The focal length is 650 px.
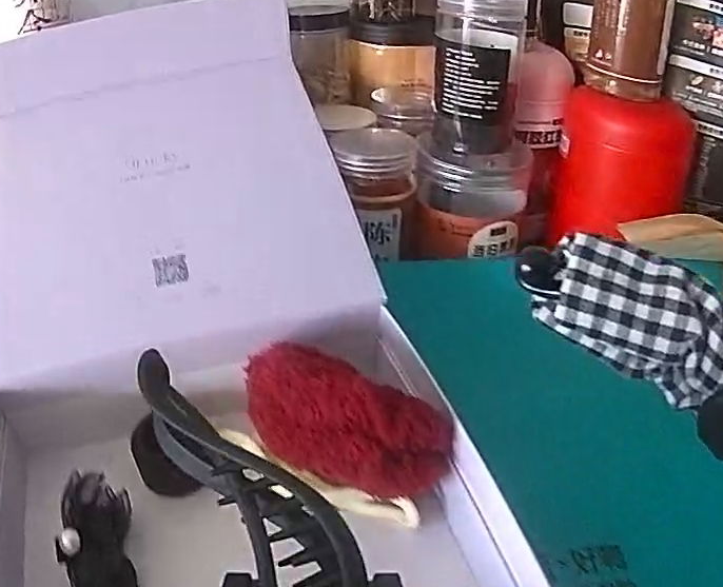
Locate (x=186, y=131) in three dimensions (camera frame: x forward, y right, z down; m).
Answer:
(0.418, -0.115, -0.112)

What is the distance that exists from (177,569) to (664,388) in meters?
0.240

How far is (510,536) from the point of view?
0.244 m

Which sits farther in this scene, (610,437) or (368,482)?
(610,437)

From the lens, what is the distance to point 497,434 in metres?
0.359

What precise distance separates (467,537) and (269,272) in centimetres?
17.9

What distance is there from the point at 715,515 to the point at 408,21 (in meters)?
0.432

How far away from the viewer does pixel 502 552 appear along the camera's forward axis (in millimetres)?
251

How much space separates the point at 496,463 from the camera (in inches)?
13.54

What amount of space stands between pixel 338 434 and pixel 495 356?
0.158m

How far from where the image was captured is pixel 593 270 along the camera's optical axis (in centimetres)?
13.9

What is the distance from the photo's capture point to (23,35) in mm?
421

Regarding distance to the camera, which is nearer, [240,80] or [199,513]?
[199,513]

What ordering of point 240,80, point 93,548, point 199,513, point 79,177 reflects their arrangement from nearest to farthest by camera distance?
point 93,548
point 199,513
point 79,177
point 240,80

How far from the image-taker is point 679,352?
13.3 centimetres

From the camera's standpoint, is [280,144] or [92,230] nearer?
[92,230]

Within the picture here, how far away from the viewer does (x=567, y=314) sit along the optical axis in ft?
0.458

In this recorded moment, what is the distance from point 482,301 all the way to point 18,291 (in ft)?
0.959

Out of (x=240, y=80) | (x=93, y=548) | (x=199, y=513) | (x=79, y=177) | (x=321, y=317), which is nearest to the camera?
(x=93, y=548)

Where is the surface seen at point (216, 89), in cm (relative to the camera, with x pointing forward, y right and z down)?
(44.5, -10.0, -15.0)

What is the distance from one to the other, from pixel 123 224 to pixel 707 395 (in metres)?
0.329

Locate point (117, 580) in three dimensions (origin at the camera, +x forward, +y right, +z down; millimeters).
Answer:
(253, -109, 125)

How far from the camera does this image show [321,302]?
1.167ft
